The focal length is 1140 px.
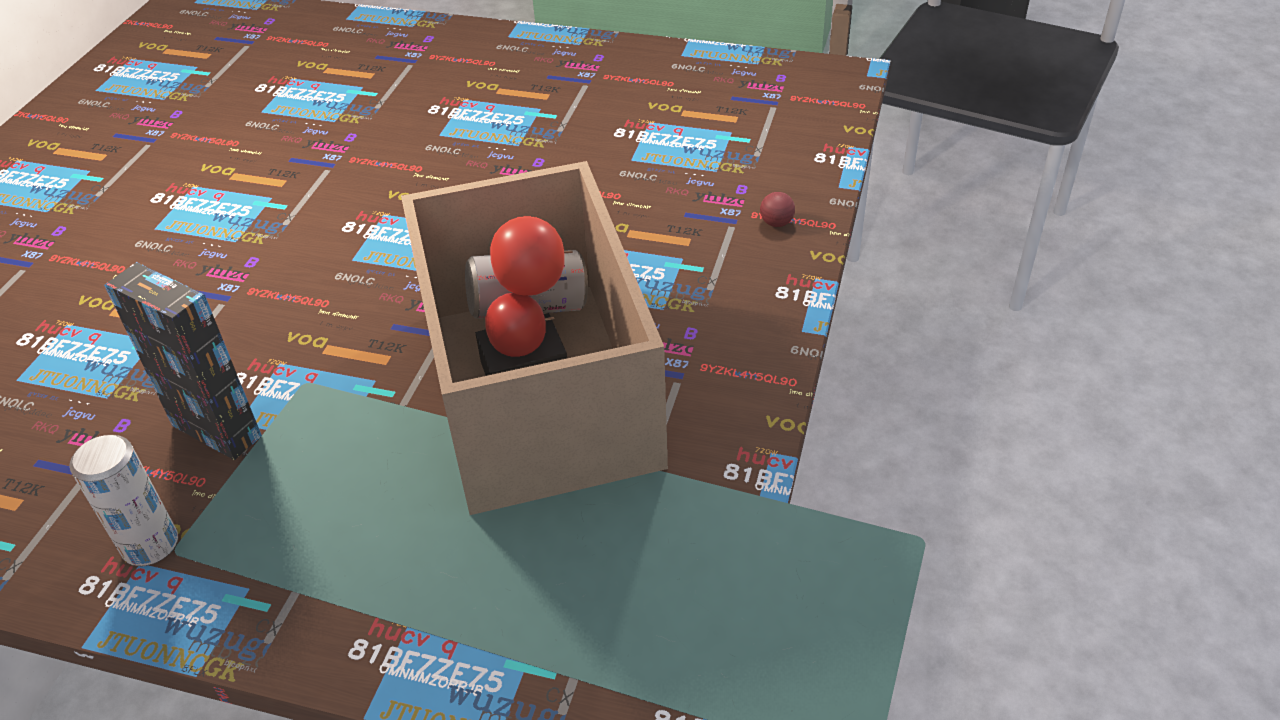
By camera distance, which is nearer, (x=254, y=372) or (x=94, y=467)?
(x=94, y=467)

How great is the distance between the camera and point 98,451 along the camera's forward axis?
3.294 feet

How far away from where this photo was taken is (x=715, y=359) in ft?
4.096

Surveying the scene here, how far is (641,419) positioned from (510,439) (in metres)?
0.125

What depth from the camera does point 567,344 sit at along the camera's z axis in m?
1.268

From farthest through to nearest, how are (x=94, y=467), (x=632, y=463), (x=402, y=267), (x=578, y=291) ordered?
(x=402, y=267)
(x=578, y=291)
(x=632, y=463)
(x=94, y=467)

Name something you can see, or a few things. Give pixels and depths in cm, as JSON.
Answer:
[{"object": "can", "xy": [124, 499], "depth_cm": 101.2}, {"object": "box", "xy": [185, 358], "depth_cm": 107.1}]

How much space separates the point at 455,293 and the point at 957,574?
3.830 feet

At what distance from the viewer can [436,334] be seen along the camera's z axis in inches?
41.04

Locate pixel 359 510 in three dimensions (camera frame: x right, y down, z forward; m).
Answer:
(-0.274, 0.147, 1.117)

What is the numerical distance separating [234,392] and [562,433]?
1.111ft

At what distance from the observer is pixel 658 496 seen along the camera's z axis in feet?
3.660

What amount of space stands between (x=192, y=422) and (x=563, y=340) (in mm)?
396

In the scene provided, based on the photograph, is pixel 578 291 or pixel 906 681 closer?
pixel 578 291

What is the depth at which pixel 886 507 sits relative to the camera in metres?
2.147

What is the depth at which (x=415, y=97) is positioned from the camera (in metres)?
1.652

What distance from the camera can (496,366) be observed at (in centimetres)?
118.1

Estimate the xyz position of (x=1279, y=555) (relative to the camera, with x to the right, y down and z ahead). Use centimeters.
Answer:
(114.1, 34.9, 203.9)
